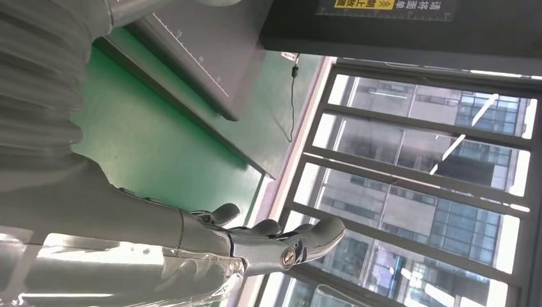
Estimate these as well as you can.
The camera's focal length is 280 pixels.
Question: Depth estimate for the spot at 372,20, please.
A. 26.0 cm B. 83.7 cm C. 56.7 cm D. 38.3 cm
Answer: D

